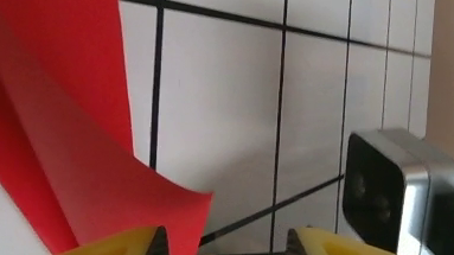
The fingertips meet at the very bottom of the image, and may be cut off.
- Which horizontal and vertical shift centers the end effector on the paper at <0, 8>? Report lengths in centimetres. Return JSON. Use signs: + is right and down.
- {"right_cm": -6, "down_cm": -3}
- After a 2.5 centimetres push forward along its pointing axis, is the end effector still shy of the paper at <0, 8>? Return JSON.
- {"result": true}
